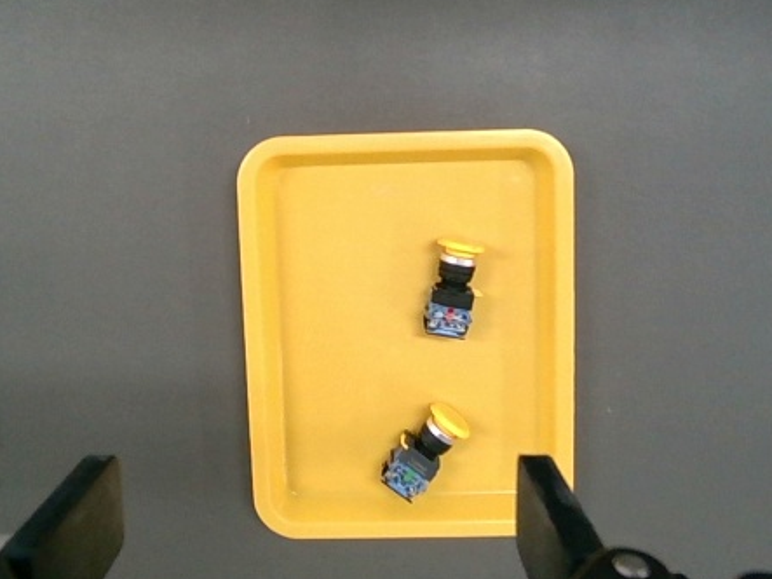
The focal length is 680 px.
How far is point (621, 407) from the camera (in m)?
0.57
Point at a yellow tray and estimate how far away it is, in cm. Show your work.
Location: (347, 213)
Edge pixels: (404, 132), (414, 535)
Size in pixels = sqrt((414 - 404)^2 + (535 - 132)^2) = 403 px
Physical size ≈ 33.3 cm
Depth = focal length * physical size / size in pixels = 680 * 33.3 / 403 = 56.2 cm
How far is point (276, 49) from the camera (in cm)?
55.4
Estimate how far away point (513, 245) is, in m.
0.56
